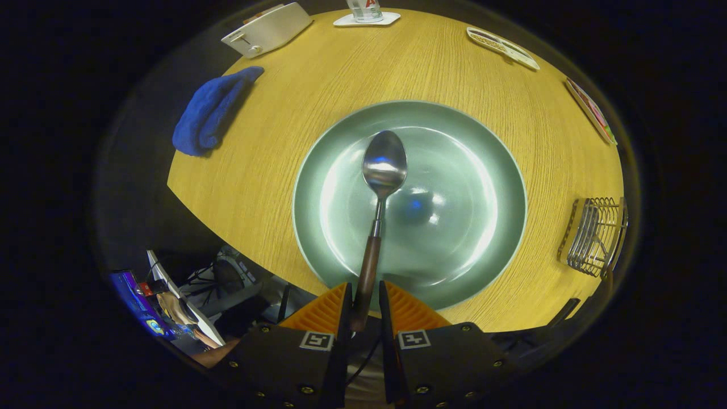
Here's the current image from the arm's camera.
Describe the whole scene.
A fisheye view looks down on a light wooden table, where a gripper with orange fingers is at a dark-handled spoon resting over a large pale green dish. Other items sit around the table's edge, including a cloth, a white container and a wire rack. The surroundings beyond the table are dark, with some equipment visible at the lower left.
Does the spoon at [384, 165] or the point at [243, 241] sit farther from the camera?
The point at [243, 241]
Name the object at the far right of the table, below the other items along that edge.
A metal wire rack
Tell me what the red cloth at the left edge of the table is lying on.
The cloth at the left edge is blue, not red, and it is lying on the wooden table.
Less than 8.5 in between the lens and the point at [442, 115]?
Yes
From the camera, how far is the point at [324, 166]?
Roughly 6.4 in
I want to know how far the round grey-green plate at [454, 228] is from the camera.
Roughly 6.0 in
